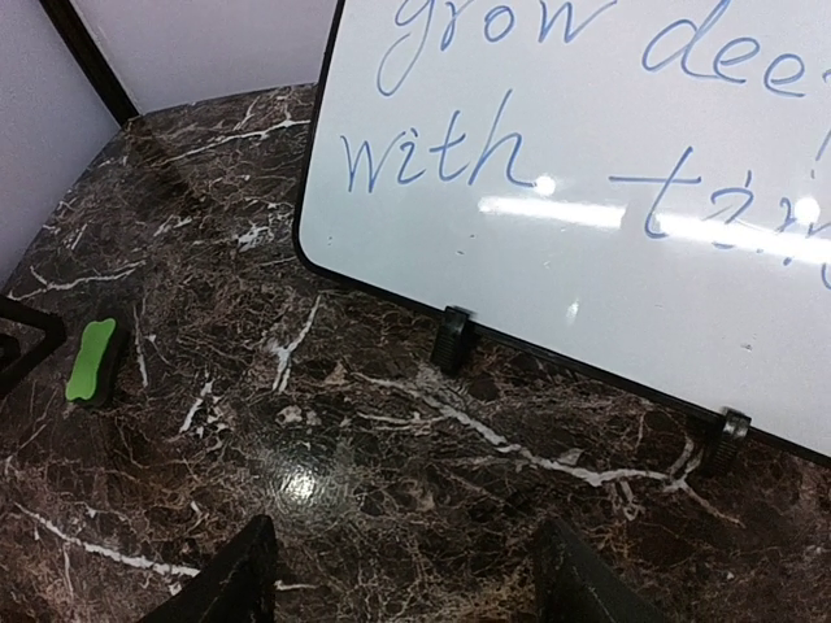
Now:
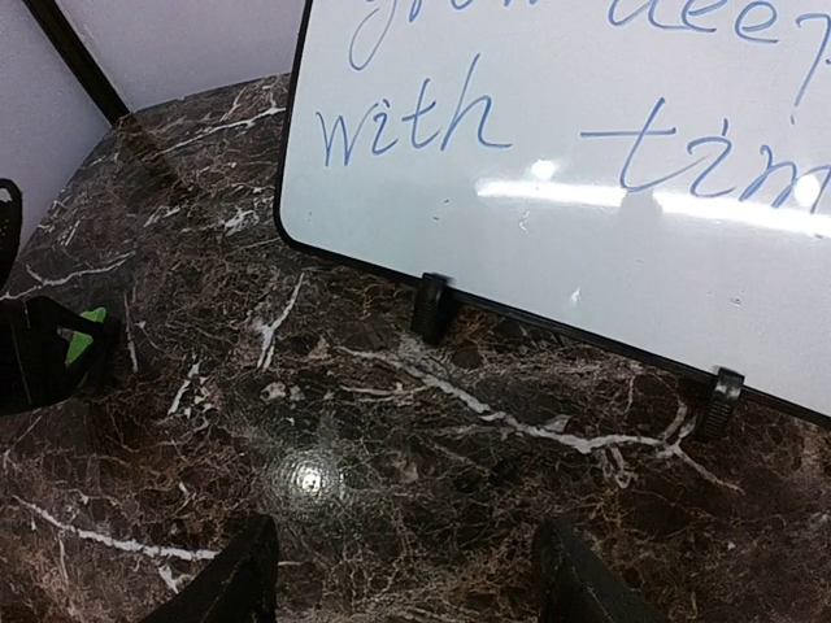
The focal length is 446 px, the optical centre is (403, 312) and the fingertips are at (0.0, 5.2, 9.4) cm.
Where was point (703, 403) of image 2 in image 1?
[710, 440]
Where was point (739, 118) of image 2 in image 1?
[762, 170]
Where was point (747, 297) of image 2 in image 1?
[758, 344]
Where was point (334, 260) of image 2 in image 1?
[352, 285]
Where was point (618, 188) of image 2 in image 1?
[642, 234]
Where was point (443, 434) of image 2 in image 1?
[459, 464]
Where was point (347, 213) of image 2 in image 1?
[369, 240]
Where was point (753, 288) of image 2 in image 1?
[764, 335]
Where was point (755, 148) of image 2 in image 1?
[775, 200]
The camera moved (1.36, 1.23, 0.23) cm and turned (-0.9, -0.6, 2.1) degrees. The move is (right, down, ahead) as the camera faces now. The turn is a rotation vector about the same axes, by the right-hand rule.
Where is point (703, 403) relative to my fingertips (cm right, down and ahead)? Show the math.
In image 1: (710, 440)
Lens distortion: too large to triangulate
Depth by eye: about 18.7 cm
Right of the camera: about 15.1 cm
Down from the camera: about 4.6 cm
Offset = (right, down, depth) - fingertips = (15.1, 4.6, 18.7) - (0.0, 5.2, 9.4) = (15.1, -0.6, 9.3) cm
Is that point where the fingertips would close? no
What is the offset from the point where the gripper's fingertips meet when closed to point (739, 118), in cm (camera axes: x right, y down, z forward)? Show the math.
In image 1: (762, 170)
Lens distortion: too large to triangulate
Depth by eye: about 13.8 cm
Right of the camera: about 14.1 cm
Down from the camera: about -8.2 cm
Offset = (right, down, depth) - fingertips = (14.1, -8.2, 13.8) - (0.0, 5.2, 9.4) = (14.1, -13.4, 4.4) cm
Is that point where the fingertips would close? no
